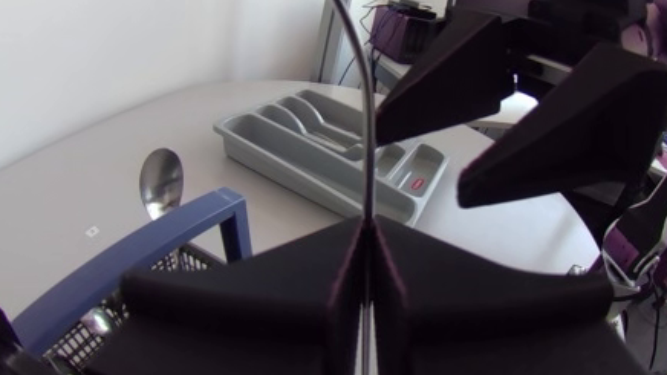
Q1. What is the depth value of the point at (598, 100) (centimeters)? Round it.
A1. I'd say 7 cm.

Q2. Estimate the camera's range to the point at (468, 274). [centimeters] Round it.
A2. I'd estimate 5 cm.

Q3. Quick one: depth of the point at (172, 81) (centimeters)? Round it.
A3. Approximately 75 cm.

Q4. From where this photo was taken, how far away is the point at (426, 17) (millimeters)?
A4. It's roughly 1268 mm from the lens.

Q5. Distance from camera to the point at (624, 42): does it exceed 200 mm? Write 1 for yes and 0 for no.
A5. 0

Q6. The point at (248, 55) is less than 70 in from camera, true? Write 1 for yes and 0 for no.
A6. 1

